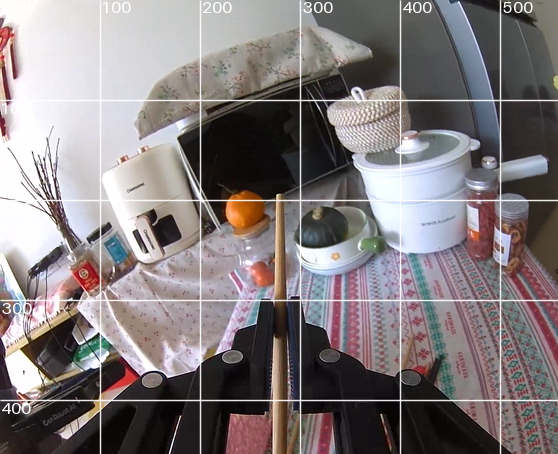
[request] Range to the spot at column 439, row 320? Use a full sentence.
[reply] The spot at column 439, row 320 has a depth from the camera of 30.5 cm.
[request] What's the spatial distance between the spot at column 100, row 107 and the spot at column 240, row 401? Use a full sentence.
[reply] In the real scene, the spot at column 100, row 107 and the spot at column 240, row 401 are separated by 103.2 cm, point to point.
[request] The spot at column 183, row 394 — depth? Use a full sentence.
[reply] From the lens, the spot at column 183, row 394 is about 6.8 cm away.
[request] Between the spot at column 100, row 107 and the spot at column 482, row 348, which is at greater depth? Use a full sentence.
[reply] Given the spot at column 100, row 107 and the spot at column 482, row 348, the farther one from the lens is the spot at column 100, row 107.
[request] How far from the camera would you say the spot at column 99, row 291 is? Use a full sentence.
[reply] The camera depth at the spot at column 99, row 291 is 62.0 cm.
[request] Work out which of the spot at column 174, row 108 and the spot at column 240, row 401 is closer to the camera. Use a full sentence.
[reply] Of the spot at column 240, row 401 and the spot at column 174, row 108, the one nearer the lens is the spot at column 240, row 401.
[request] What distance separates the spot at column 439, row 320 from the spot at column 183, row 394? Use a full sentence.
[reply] Between the spot at column 439, row 320 and the spot at column 183, row 394, the distance is 36.1 cm.
